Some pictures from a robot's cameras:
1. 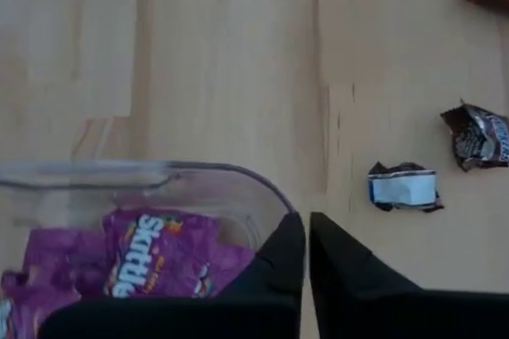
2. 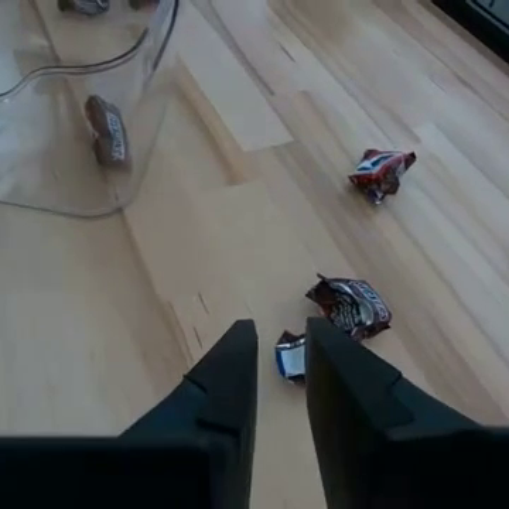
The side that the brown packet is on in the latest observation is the left.
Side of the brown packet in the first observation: right.
